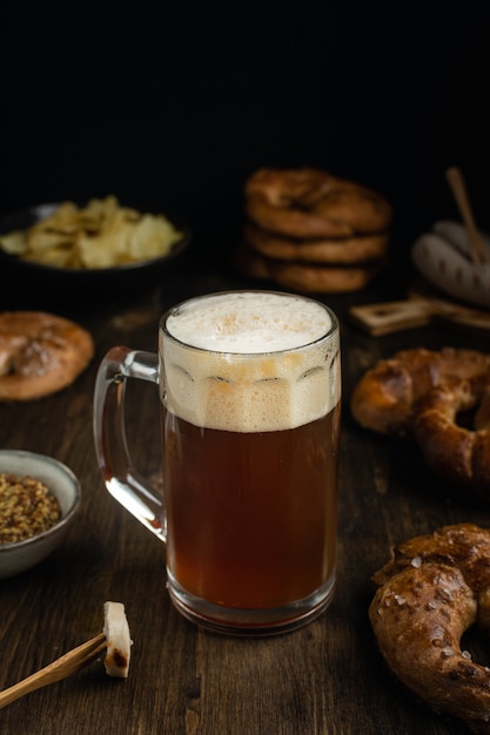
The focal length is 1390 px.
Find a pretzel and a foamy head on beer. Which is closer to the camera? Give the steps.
Pretzel: at (313, 204), depth: about 109.5 cm
Foamy head on beer: at (249, 362), depth: about 60.4 cm
Comparison: 60.4 < 109.5
Answer: foamy head on beer
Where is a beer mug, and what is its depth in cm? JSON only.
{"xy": [235, 456], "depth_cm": 61.9}
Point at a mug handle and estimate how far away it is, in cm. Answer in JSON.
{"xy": [116, 436], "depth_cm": 68.7}
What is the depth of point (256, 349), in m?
0.61
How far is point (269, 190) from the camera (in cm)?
110.5
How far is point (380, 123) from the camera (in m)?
1.18
